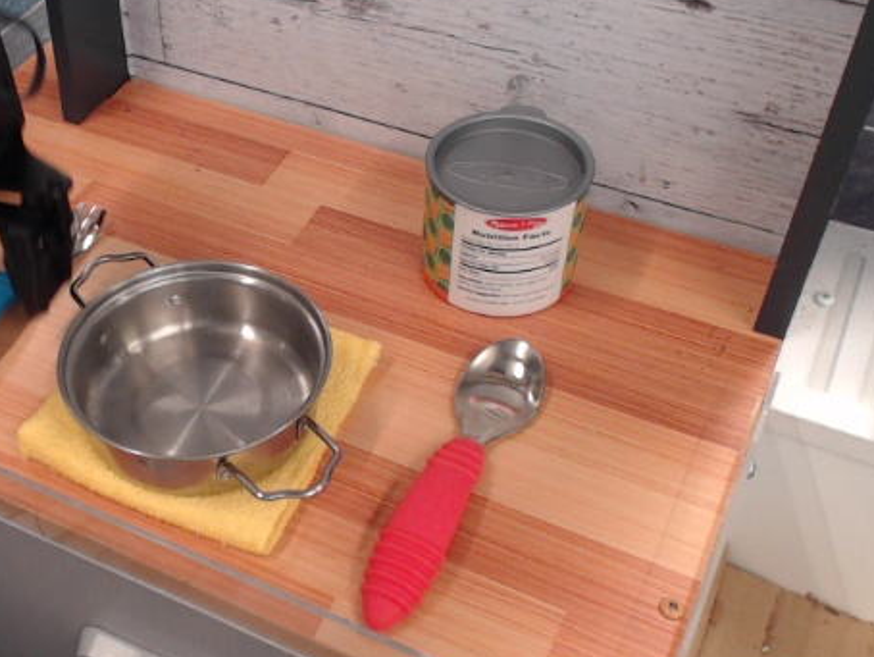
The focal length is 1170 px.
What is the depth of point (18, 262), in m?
0.450
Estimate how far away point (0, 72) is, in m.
0.441
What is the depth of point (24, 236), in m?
0.437
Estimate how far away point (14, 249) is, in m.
0.445
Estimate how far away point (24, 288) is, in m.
0.461
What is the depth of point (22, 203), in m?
0.441
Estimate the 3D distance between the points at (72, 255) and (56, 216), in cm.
3.5
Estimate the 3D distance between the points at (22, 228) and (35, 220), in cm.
0.6
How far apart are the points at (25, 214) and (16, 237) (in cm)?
1.0
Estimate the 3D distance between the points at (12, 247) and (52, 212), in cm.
2.0
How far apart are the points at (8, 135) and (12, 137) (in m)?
0.002
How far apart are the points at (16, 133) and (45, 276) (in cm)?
5.6
